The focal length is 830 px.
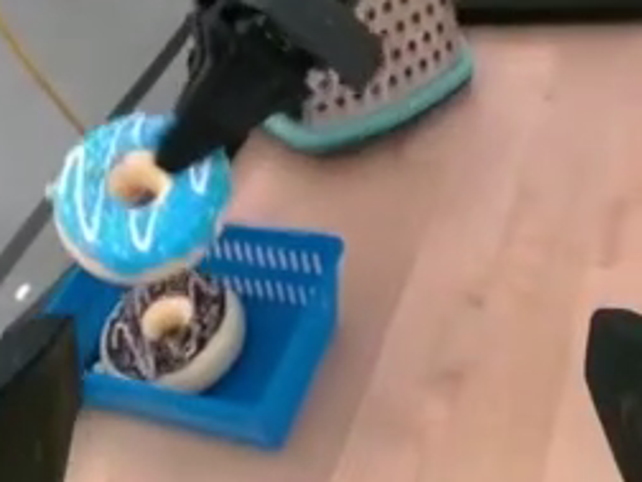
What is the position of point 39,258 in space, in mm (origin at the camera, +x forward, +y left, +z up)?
(1916, 670, -42)

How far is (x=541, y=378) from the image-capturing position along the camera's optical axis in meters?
0.416

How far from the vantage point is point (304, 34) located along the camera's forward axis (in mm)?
302

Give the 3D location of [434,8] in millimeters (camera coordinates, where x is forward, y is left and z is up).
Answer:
(540, -73, 152)

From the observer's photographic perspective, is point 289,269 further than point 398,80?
No

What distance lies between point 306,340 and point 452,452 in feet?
0.282

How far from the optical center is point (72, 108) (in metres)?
2.360

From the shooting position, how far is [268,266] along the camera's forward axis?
0.465m

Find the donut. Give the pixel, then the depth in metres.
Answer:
[141,200], 0.378 metres

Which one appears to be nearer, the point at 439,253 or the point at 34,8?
the point at 439,253

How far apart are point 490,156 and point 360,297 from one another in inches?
5.25

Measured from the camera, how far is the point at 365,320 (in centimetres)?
46.6

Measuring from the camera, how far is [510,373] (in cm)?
42.3

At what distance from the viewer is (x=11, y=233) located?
200.4 cm

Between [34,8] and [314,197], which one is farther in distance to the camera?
[34,8]

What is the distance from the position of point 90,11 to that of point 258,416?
268.4cm

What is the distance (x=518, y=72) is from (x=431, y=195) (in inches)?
5.13

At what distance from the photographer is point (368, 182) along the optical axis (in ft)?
1.782
